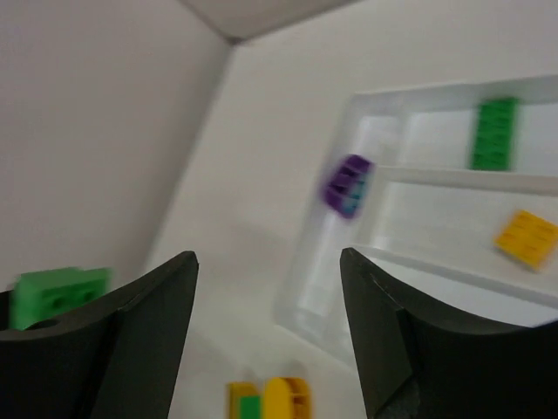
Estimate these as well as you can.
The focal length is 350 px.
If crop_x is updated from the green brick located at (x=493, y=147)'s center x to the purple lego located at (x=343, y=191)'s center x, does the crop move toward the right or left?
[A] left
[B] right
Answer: [A] left
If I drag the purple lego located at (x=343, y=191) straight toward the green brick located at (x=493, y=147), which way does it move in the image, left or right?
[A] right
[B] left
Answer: [A] right
